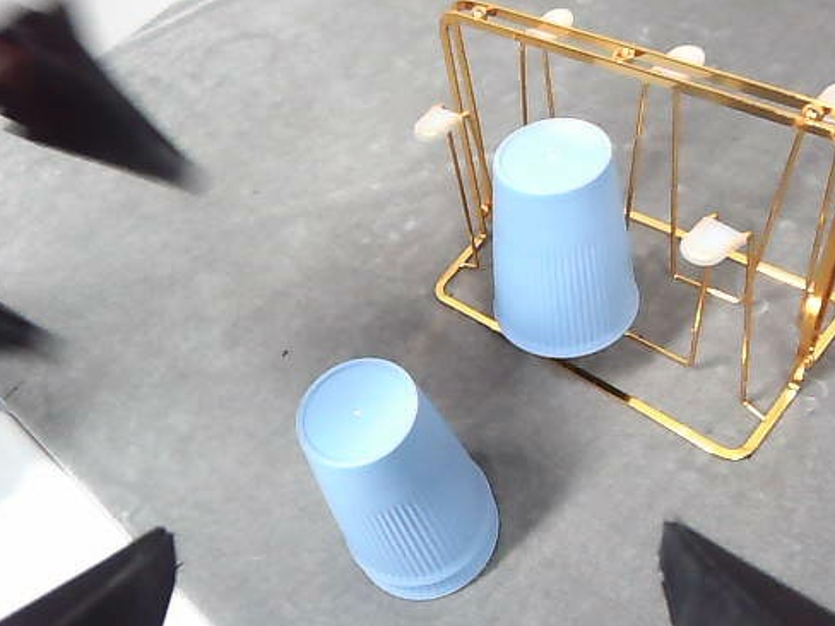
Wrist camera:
Question: Give the lateral move that would center the gripper on the holder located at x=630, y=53. Give it in cm.
Answer: 9.7 cm to the right

Question: Does pointing the jaws straight at the holder require an upward or a downward shift in the gripper camera image?
Answer: up

Question: What's the camera's distance to the holder in cm?
Answer: 35.5 cm

